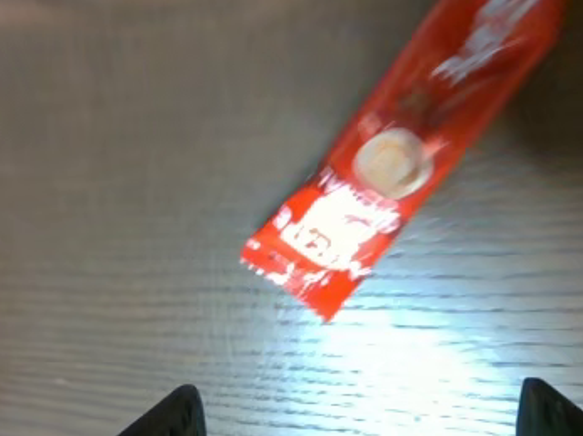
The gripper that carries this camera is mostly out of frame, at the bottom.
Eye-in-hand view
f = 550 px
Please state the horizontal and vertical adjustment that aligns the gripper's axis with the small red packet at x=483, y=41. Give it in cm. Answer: right by 3, up by 6
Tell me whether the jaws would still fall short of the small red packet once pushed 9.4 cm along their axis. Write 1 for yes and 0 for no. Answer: 0
